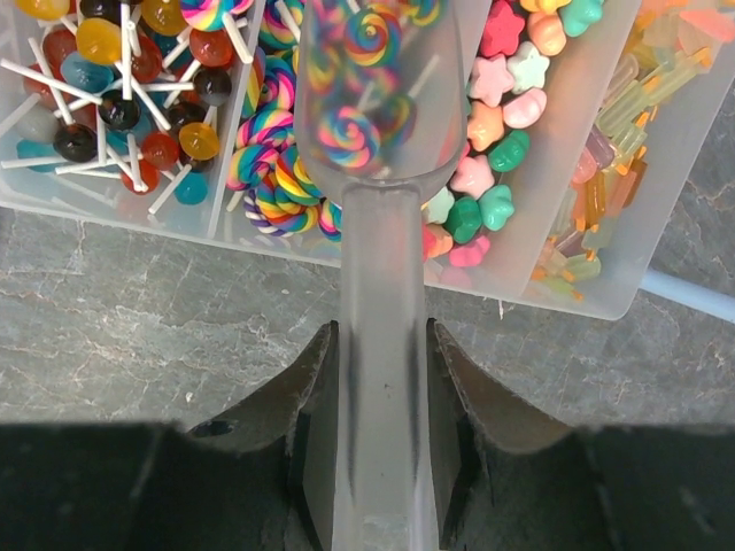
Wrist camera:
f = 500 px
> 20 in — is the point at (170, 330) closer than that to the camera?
yes
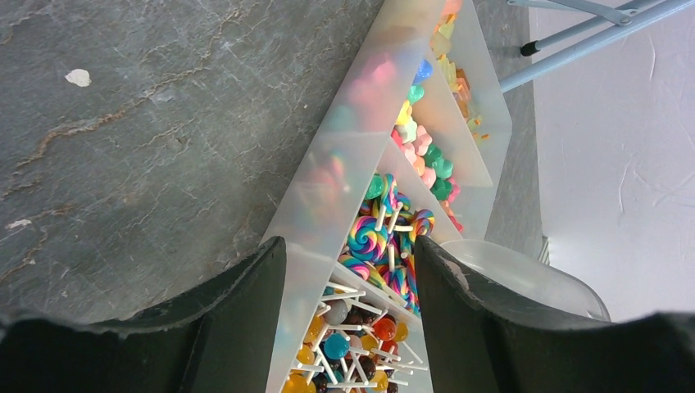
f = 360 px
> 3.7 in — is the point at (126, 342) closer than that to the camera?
yes
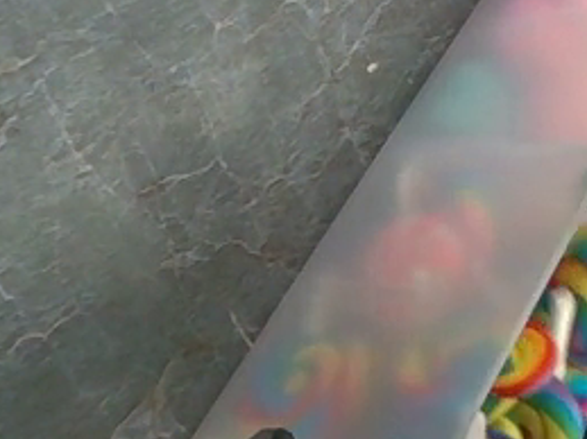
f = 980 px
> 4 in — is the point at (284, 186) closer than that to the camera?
no
